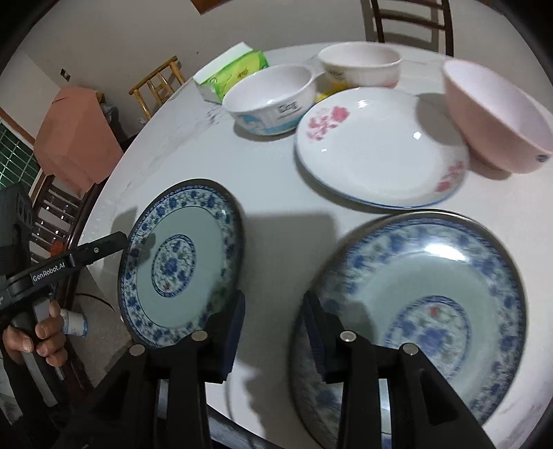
Prompt: camera to the spot at <199, 304> distance pls
Response: 18.1cm

Prompt: What's the z-distance of the spot at <401, 179> from the camera?
Response: 16.2cm

Prompt: Need depth of the spot at <134, 105> from the camera.
Response: 137.1cm

Prompt: i need the depth for the spot at <308, 261>
Response: 16.7cm

